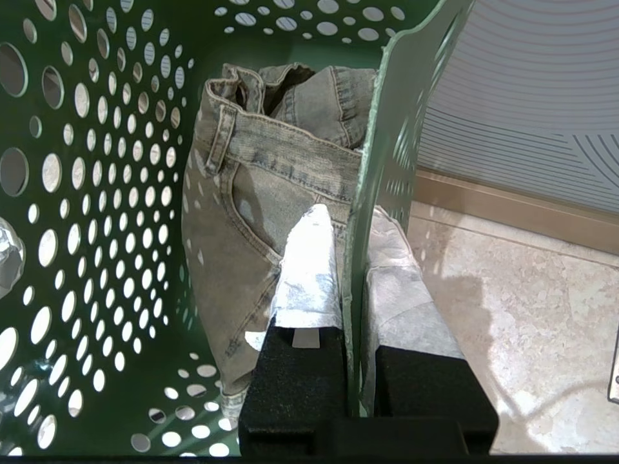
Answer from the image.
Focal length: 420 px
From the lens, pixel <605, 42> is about 31.1 cm away.
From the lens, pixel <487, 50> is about 36.0 cm away.
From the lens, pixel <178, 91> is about 27.5 cm away.
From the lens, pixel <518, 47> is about 34.6 cm away.
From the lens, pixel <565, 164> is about 45.7 cm away.
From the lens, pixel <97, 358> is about 22.9 cm away.
